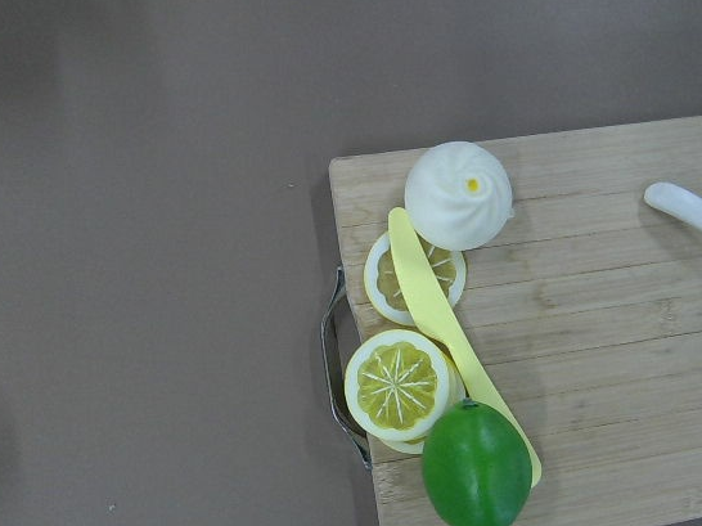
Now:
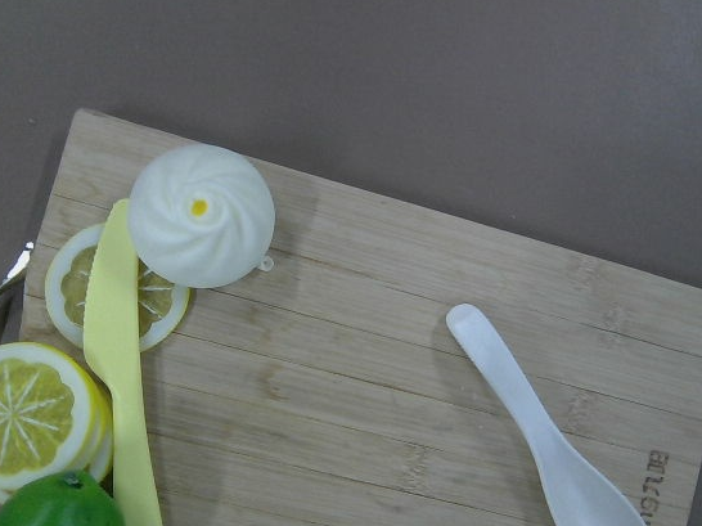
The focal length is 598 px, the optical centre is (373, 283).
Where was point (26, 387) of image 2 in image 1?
[395, 363]
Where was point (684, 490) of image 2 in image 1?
out of view
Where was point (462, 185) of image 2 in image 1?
[605, 102]
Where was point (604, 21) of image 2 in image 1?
out of view
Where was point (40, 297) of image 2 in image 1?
[365, 303]
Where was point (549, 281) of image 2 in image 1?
out of view
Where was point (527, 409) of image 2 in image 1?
out of view
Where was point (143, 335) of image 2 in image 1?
[447, 298]
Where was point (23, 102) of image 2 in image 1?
[279, 174]
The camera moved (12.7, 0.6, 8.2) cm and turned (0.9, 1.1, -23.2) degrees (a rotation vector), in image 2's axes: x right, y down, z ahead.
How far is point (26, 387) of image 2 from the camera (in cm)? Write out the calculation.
Match in image 1: (395, 363)
Lens distortion: small
Corrected for the turn = (395, 363) rotated by (-0.9, -1.1, 23.2) degrees = (349, 372)
Shift in x = 349 - 26 = 323 px
Pixels from centre = 349 - 373 = -24 px
Depth = (focal length * move right - pixels from centre * move ahead) / shift = (598 * 12.7 - (-24) * 8.2) / 323 = (7594.6 - (-196.8)) / 323 = 7791.4 / 323 = 24.1 cm
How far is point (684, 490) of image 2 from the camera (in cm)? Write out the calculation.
Match in image 1: out of view, so can't triangulate
Estimated depth ~ 29.7 cm
